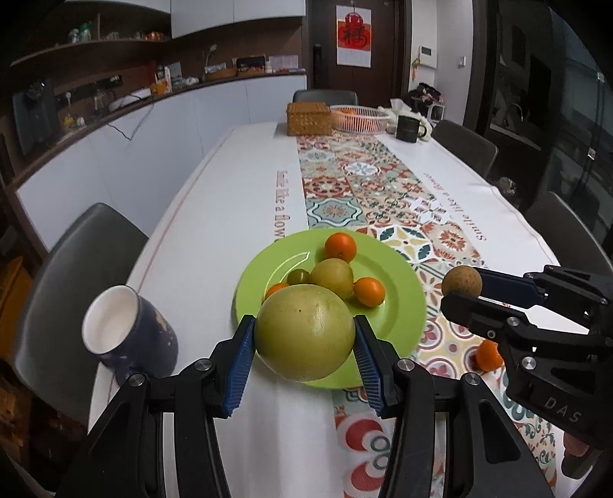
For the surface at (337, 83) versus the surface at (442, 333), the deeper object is the surface at (337, 83).
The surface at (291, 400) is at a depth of 196 millimeters.
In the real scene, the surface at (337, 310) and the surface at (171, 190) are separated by 1459 millimeters, point to point.
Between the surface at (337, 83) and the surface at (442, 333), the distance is 2326 millimeters.
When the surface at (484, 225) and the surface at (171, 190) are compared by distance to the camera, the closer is the surface at (484, 225).
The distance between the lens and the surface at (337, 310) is 101 millimeters.
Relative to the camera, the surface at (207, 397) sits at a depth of 64 millimeters.
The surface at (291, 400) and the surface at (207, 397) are 160 millimeters apart.
